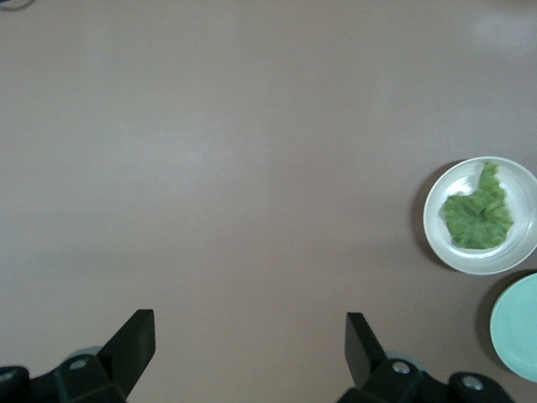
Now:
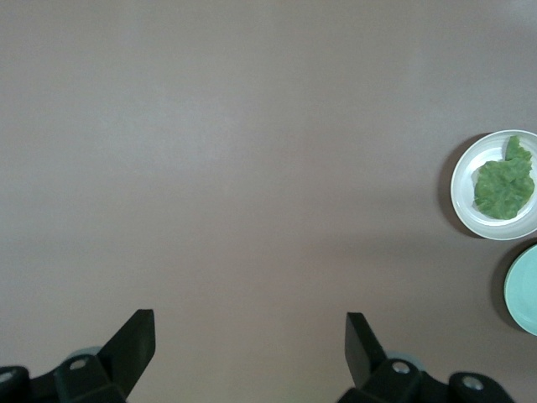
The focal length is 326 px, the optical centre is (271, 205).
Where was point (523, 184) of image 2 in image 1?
[499, 213]
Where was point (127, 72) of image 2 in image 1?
[92, 108]
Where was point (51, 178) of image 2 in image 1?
[19, 213]
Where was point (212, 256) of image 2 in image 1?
[179, 291]
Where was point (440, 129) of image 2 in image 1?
[411, 157]
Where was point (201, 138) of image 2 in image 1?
[165, 172]
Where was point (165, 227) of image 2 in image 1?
[131, 261]
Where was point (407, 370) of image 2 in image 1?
on the gripper
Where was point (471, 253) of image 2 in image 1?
[451, 288]
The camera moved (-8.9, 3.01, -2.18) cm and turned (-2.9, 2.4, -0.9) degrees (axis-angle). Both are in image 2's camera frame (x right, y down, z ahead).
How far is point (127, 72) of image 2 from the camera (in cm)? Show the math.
Match in image 1: (92, 108)
Lens distortion: small
Corrected for the turn = (92, 108) rotated by (2.9, -2.4, 0.9) degrees = (72, 84)
Disparity in x = 72 - 127 = -55 px
Pixels from centre = 72 - 271 = -199 px
Depth = (focal length × move right - pixels from centre × move ahead) / disparity = (326 × (-8.9) - (-199) × (-2.18)) / (-55) = (-2901.4 - 433.82) / (-55) = -3335.22 / (-55) = 60.6 cm
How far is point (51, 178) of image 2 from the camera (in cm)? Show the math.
Match in image 1: (19, 213)
Lens distortion: small
Corrected for the turn = (19, 213) rotated by (2.9, -2.4, 0.9) degrees = (-4, 192)
Disparity in x = -4 - 51 = -55 px
Pixels from centre = -4 - 271 = -275 px
Depth = (focal length × move right - pixels from centre × move ahead) / disparity = (326 × (-8.9) - (-275) × (-2.18)) / (-55) = (-2901.4 - 599.5) / (-55) = -3500.9 / (-55) = 63.7 cm
